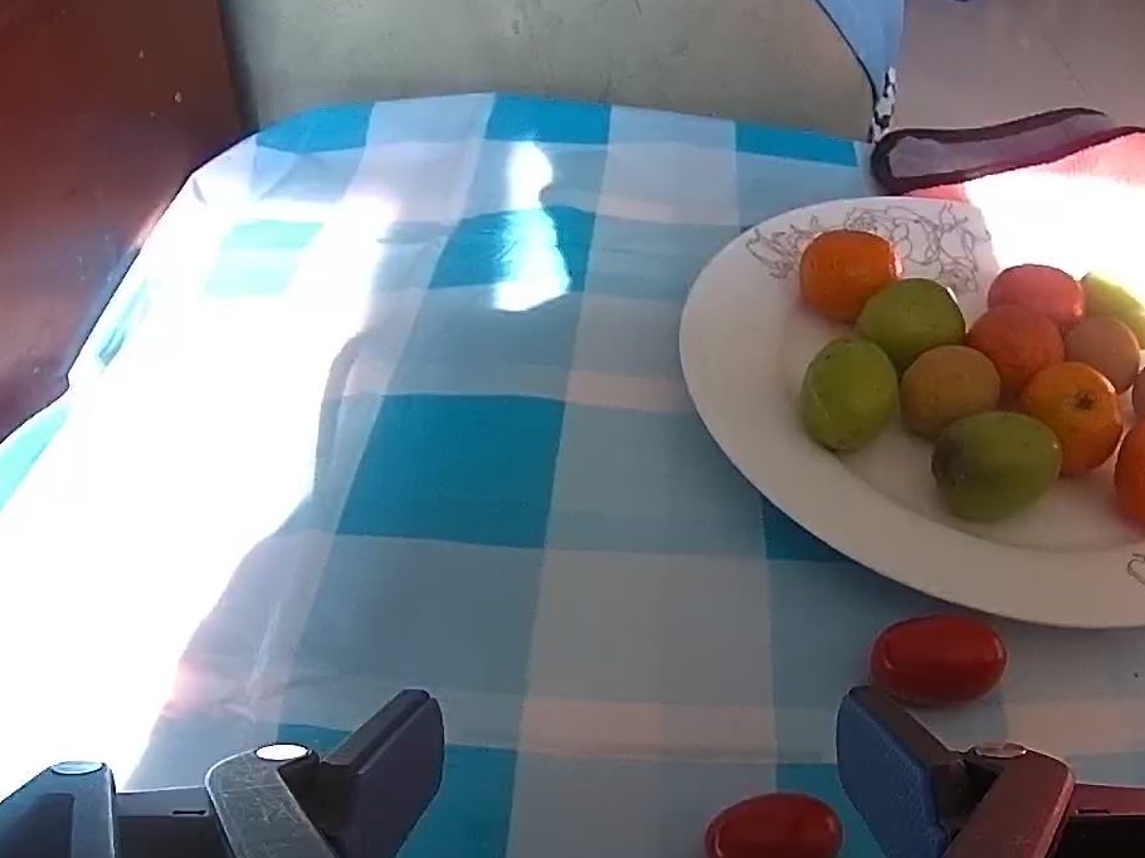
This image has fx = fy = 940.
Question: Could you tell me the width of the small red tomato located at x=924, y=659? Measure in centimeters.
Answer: 2.0 cm

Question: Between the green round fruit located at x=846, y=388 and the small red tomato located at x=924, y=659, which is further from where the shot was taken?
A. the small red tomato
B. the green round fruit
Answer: B

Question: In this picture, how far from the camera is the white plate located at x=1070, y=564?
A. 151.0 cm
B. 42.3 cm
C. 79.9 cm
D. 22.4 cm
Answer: D

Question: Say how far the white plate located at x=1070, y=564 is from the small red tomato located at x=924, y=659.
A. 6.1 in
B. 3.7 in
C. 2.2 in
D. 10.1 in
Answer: C

